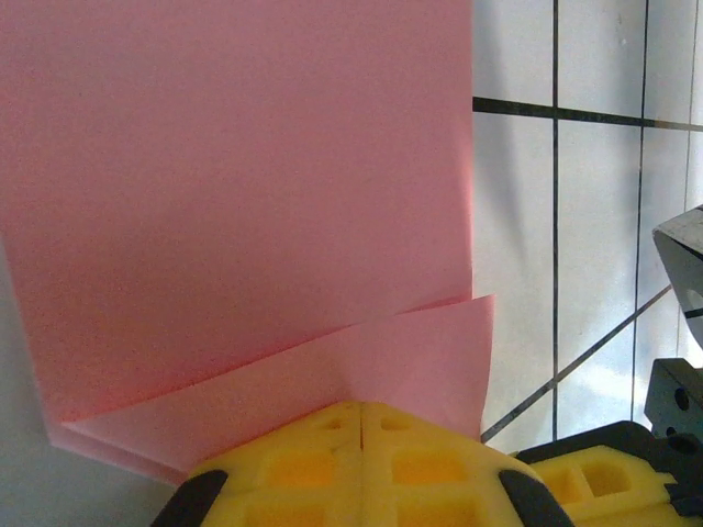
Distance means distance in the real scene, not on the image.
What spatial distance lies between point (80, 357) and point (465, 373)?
97 mm

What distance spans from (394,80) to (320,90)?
0.072ft

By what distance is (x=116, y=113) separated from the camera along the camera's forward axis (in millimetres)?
61

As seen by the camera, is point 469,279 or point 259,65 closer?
point 259,65

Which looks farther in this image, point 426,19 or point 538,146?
point 538,146

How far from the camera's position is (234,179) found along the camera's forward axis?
0.241 ft

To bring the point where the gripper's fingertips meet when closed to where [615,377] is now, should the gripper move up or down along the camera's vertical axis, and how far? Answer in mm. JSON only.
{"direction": "down", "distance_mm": 22}

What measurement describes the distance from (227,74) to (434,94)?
55 mm

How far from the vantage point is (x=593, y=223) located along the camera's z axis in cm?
18.3

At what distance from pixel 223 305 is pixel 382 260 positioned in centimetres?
3.9

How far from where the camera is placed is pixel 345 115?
8.8cm

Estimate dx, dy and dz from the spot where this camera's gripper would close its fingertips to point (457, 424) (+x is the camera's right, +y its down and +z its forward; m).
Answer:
(0.030, 0.011, 0.030)

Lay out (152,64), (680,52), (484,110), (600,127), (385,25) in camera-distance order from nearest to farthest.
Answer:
(152,64)
(385,25)
(484,110)
(600,127)
(680,52)

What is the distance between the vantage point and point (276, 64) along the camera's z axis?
0.077 m

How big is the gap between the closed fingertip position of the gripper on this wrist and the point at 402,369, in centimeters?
1.9

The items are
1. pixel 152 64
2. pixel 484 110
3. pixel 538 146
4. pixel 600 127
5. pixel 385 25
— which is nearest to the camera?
pixel 152 64

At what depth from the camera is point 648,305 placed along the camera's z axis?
0.249m

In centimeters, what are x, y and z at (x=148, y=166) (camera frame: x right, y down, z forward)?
(-3.0, -1.5, 6.4)

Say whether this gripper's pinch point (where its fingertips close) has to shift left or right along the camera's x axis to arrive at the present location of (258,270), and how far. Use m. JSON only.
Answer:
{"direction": "left", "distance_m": 0.018}

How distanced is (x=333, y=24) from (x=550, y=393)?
0.151 metres

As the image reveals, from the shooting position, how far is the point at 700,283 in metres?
0.101

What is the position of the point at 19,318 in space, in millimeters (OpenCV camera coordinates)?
(-42, 7, 55)

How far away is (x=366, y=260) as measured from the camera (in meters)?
0.096

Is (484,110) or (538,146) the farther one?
(538,146)

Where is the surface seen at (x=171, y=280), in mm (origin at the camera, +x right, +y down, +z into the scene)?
(-28, 2, 68)

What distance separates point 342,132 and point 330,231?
0.066 ft

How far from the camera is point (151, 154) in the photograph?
0.211 feet
